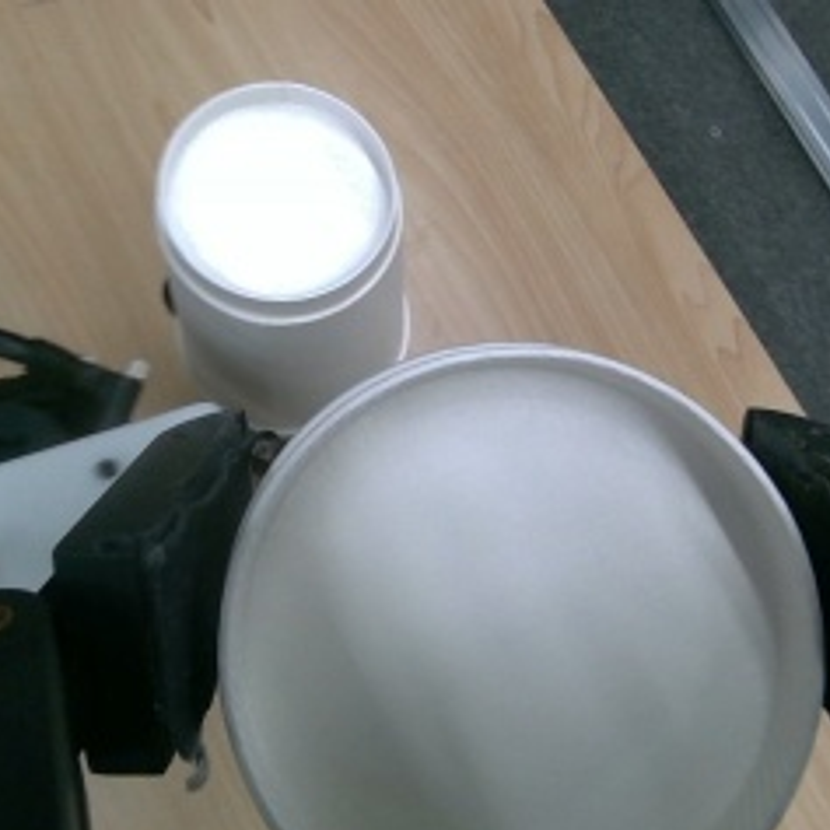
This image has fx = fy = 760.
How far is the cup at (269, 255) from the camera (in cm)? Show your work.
Real size ≈ 5.9 cm
Edges: (167, 262), (402, 248)
Size in pixels = √((402 - 167)² + (262 - 248)²) = 235 px
Depth = focal length × real size / size in pixels = 760 × 5.9 / 235 = 19.1 cm
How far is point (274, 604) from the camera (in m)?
0.081
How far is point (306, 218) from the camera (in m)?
0.193
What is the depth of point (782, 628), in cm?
8.0
